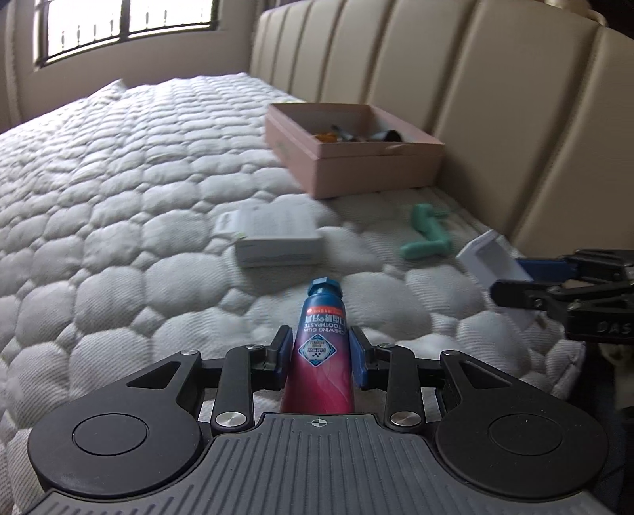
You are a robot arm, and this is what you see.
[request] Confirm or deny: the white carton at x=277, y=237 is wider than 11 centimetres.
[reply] no
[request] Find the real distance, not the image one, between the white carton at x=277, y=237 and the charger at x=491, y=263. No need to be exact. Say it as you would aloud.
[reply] sixteen centimetres
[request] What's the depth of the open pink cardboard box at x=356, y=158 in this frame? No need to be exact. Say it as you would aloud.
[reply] thirty-one centimetres
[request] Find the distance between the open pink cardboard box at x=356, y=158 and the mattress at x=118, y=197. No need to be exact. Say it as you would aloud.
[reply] twenty-nine centimetres
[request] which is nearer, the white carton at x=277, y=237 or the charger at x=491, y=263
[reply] the charger
